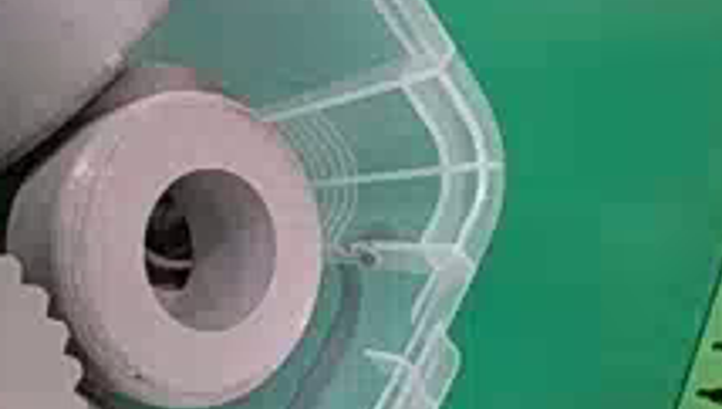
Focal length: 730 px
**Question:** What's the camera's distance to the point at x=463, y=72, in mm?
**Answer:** 252

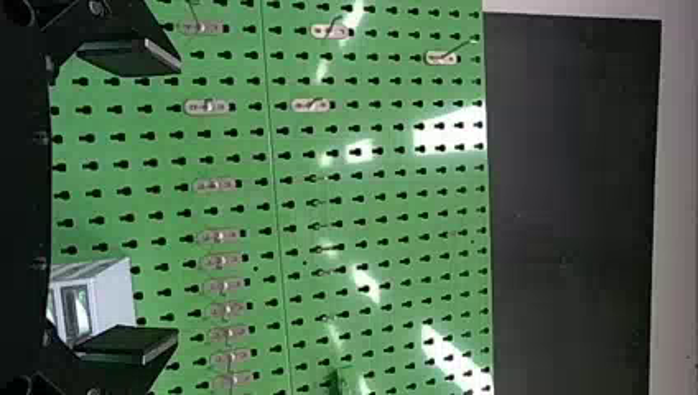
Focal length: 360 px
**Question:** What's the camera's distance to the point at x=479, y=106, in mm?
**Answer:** 812

